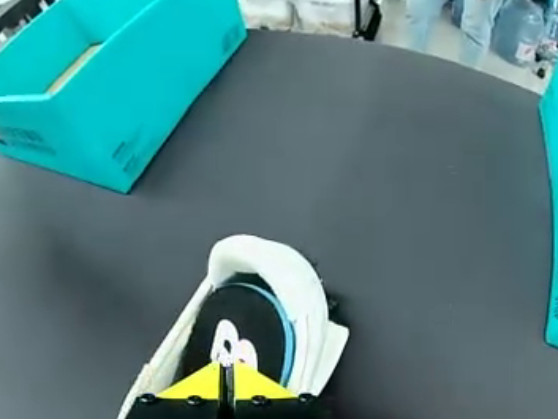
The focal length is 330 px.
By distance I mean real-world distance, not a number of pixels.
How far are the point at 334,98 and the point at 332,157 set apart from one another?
8.5cm

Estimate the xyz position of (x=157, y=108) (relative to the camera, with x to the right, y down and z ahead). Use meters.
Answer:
(-0.123, -0.108, 0.320)

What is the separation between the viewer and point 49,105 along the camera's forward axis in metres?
0.21

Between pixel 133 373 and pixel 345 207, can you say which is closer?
pixel 133 373

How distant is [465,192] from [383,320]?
5.61 inches

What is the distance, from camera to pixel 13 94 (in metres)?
0.42

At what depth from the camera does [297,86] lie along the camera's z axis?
1.208 ft

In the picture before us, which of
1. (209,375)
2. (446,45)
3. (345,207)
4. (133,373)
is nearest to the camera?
(209,375)

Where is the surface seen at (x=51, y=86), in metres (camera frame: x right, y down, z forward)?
(-0.416, -0.249, 0.491)

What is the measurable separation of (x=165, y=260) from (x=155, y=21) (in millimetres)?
233

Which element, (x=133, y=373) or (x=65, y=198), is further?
(x=65, y=198)

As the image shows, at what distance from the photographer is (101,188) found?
329mm

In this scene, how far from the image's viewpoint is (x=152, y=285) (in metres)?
0.26

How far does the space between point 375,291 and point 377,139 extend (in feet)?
0.49

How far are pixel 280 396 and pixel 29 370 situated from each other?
296 millimetres

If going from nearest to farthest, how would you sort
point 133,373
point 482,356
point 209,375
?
1. point 209,375
2. point 482,356
3. point 133,373

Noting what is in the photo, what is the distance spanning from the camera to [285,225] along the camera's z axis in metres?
0.28

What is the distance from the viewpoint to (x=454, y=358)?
0.660 feet

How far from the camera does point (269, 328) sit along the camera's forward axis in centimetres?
13.7

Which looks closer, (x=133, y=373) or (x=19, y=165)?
(x=133, y=373)

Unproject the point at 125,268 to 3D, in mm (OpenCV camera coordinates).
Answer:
(-137, 52, 273)

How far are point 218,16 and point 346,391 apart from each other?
421mm

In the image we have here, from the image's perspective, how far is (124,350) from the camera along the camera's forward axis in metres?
0.23
